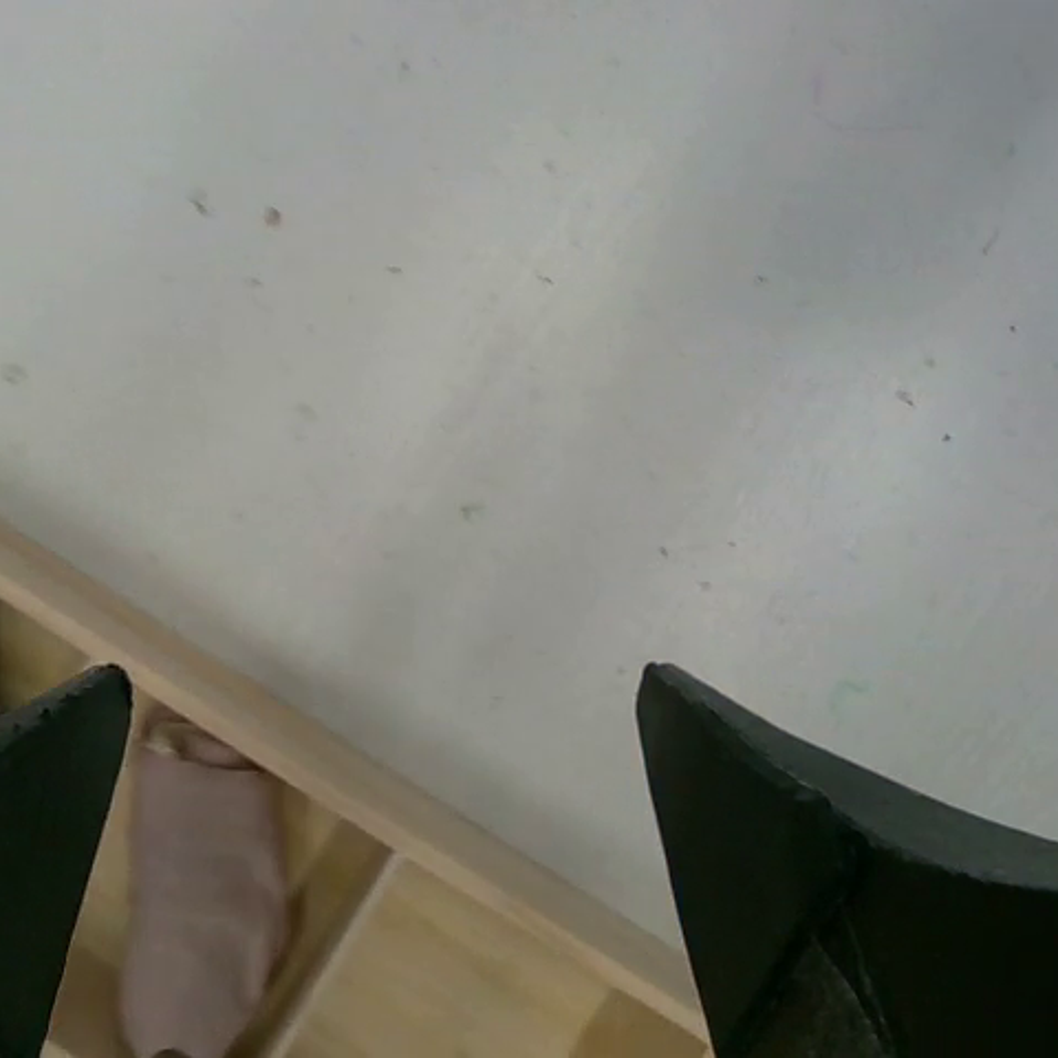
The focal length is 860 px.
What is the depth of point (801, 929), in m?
0.087
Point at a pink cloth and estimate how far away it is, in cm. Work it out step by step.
Location: (206, 858)
Edge pixels: (134, 882), (286, 891)
Size in pixels = √((286 - 134)² + (891 - 882)²) = 152 px
Real size ≈ 4.8 cm
Distance = focal length × real size / size in pixels = 860 × 4.8 / 152 = 27.2 cm
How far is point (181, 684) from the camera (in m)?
0.257
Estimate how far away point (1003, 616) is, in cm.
30.1
